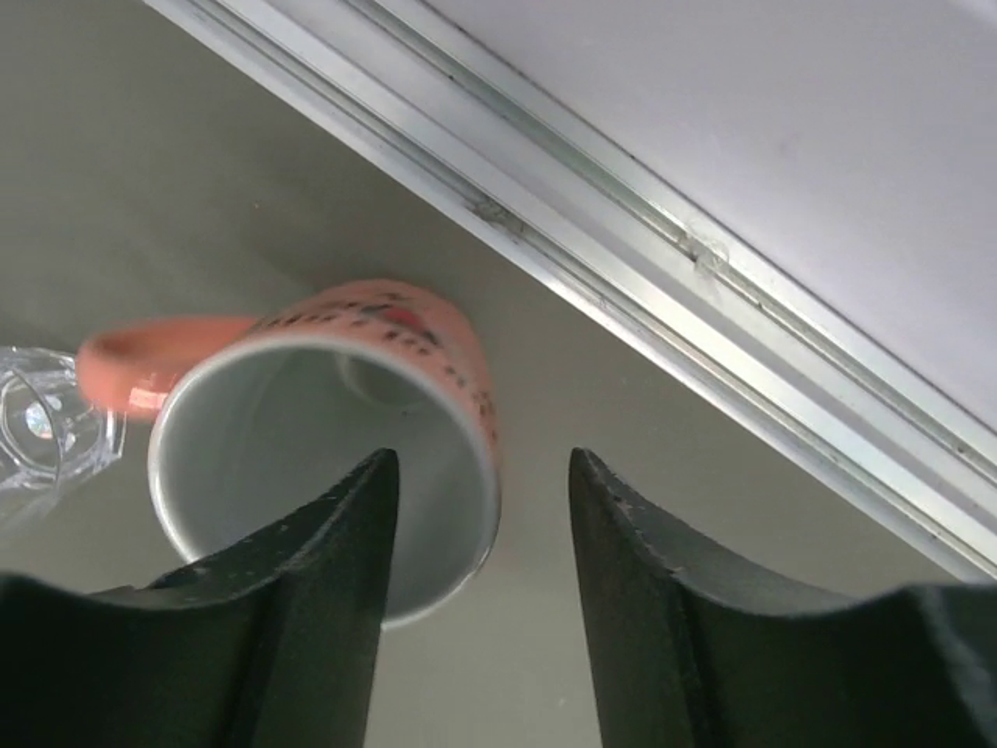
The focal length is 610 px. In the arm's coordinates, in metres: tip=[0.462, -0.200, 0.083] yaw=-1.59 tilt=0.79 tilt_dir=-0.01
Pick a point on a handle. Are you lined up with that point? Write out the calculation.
Handle: pixel (130, 366)
Going straight down, the gripper lands at: (486, 421)
Gap right in the picture ≈ -0.085 m
Gap up in the picture ≈ 0.023 m
Picture right, in the arm's axes = (cos(yaw), sin(yaw)) = (cos(-1.59), sin(-1.59)) = (-0.019, -1.000)
Picture up, in the arm's axes = (-sin(yaw), cos(yaw)) = (1.000, -0.019)
Move = gap right × picture right + gap up × picture up = -0.085 × (-0.019, -1.000) + 0.023 × (1.000, -0.019) = (0.025, 0.085) m
Target = tip + move = (0.462, -0.200) + (0.025, 0.085) = (0.487, -0.115) m
Distance to move = √(0.025² + 0.085²) = 0.089 m
Lined up (within 0.02 m)? 0.089 ≥ 0.02, so no
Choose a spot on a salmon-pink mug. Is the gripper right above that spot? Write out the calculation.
Salmon-pink mug: pixel (268, 405)
Going straight down, the gripper lands at: (486, 421)
Gap right in the picture ≈ -0.060 m
Gap up in the picture ≈ 0.011 m
Picture right, in the arm's axes = (cos(yaw), sin(yaw)) = (cos(-1.59), sin(-1.59)) = (-0.019, -1.000)
Picture up, in the arm's axes = (-sin(yaw), cos(yaw)) = (1.000, -0.019)
Move = gap right × picture right + gap up × picture up = -0.060 × (-0.019, -1.000) + 0.011 × (1.000, -0.019) = (0.012, 0.060) m
Target = tip + move = (0.462, -0.200) + (0.012, 0.060) = (0.474, -0.140) m
Distance to move = √(0.012² + 0.060²) = 0.061 m
Lined up (within 0.02 m)? 0.061 ≥ 0.02, so no
